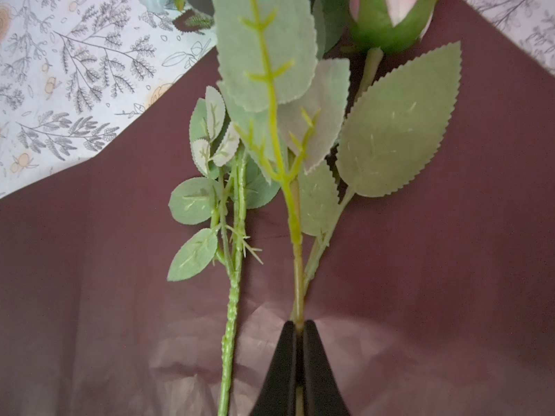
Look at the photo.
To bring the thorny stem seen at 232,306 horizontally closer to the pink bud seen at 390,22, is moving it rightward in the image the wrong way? no
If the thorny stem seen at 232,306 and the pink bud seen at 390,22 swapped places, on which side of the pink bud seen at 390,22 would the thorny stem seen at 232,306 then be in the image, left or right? right
